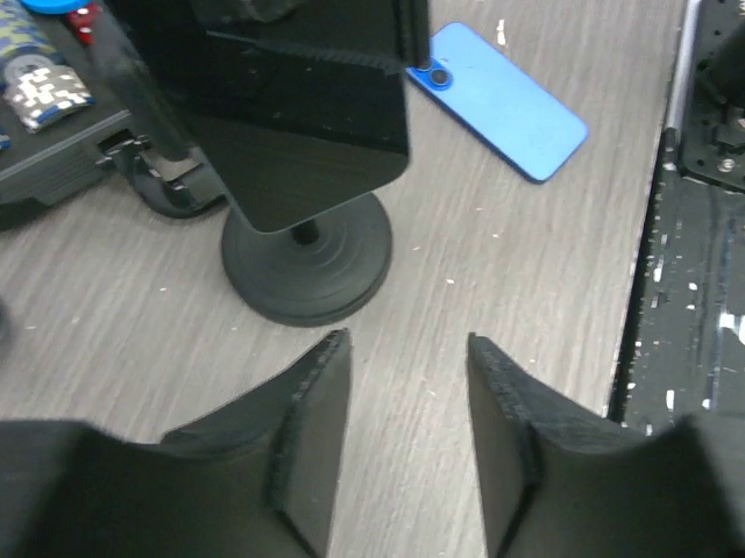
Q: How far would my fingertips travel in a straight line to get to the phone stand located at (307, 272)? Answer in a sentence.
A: The gap between the jaw tips and the phone stand located at (307, 272) is about 7.4 inches.
